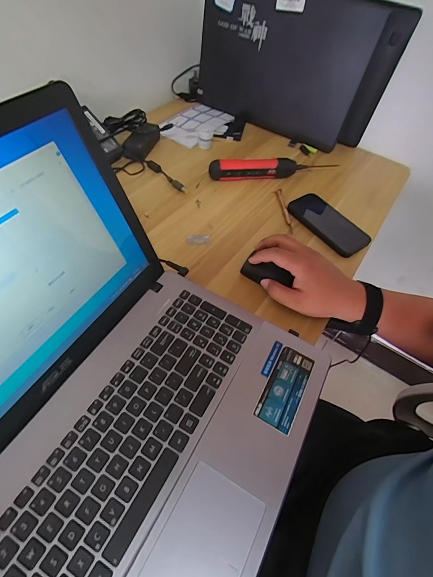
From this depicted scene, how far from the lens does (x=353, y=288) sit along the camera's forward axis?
1.343 feet

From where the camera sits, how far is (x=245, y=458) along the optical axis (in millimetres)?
304

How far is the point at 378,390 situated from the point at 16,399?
3.706 feet

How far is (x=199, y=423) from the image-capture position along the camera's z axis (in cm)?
31.7

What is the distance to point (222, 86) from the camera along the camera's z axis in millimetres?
795

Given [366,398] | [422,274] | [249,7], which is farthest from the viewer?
[366,398]

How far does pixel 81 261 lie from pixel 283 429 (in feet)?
0.933

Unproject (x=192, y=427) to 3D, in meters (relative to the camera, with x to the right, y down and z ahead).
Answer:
(-0.025, 0.145, 0.313)

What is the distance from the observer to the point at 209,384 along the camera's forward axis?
0.341 meters

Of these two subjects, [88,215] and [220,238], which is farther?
[220,238]

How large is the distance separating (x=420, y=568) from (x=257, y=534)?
5.15 inches

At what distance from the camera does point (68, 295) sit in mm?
325

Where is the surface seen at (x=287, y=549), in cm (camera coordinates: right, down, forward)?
(8.8, 32.4, 37.4)

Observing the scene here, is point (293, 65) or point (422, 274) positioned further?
point (422, 274)

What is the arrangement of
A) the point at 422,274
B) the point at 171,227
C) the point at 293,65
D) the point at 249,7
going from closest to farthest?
the point at 171,227, the point at 249,7, the point at 293,65, the point at 422,274

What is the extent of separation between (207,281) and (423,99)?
2.105ft

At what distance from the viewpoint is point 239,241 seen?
508mm

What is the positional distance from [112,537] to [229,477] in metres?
0.110

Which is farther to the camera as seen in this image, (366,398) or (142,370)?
(366,398)

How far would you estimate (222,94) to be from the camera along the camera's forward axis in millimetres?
821

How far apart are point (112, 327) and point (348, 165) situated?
0.588 m

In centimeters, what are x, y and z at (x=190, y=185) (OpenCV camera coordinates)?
(-4.9, -19.5, 57.3)

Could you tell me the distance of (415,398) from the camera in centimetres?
54.8
